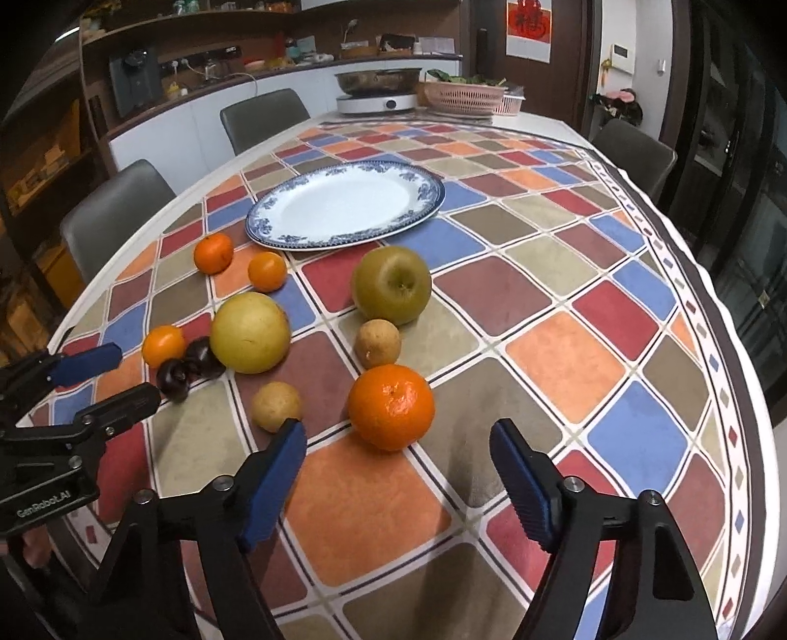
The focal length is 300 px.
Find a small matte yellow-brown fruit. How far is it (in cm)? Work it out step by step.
Pixel: (378, 340)
Opposite edges: (354, 347), (400, 337)
Apparent size = sqrt((400 - 354)**2 + (347 - 337)**2) = 47 px
Real size ~ 2.6 cm
Depth = focal length * real size / apparent size = 300 * 2.6 / 47 = 16.6 cm
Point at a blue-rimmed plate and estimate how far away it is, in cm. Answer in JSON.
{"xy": [353, 203], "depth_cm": 30.0}
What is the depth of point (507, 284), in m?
0.215
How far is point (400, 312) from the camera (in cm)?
17.0
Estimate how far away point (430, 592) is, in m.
0.098
